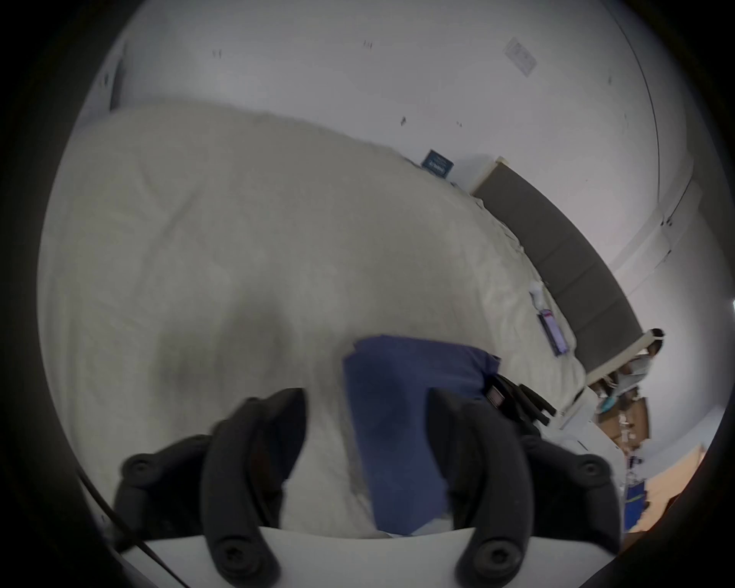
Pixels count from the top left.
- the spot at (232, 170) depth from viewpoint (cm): 27
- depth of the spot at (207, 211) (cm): 21
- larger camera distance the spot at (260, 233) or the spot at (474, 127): spot at (474, 127)
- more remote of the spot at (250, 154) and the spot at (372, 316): spot at (250, 154)
